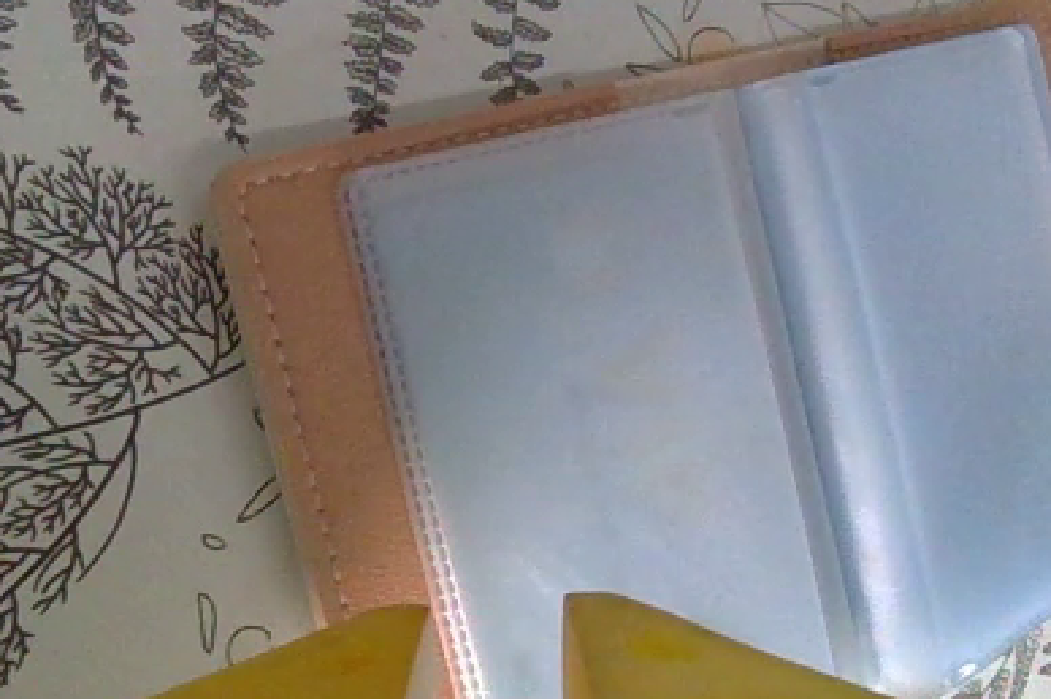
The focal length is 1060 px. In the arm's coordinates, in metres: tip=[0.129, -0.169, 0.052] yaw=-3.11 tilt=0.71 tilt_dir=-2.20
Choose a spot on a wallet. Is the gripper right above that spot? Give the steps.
Wallet: at (746, 342)
Going straight down, the gripper lands at: (356, 579)
Gap right in the image ≈ 0.056 m
Gap up in the image ≈ 0.027 m
Image right, in the arm's axes = (cos(yaw), sin(yaw)) = (cos(-3.11), sin(-3.11)) = (-1.000, -0.032)
Image up, in the arm's axes = (-sin(yaw), cos(yaw)) = (0.032, -1.000)
Move = gap right × image right + gap up × image up = 0.056 × (-1.000, -0.032) + 0.027 × (0.032, -1.000) = (-0.055, -0.029) m
Target = tip + move = (0.129, -0.169) + (-0.055, -0.029) = (0.074, -0.198) m
Length of the move = √((-0.055)² + (-0.029)²) = 0.062 m
Lined up (within 0.02 m)? 0.062 ≥ 0.02, so no
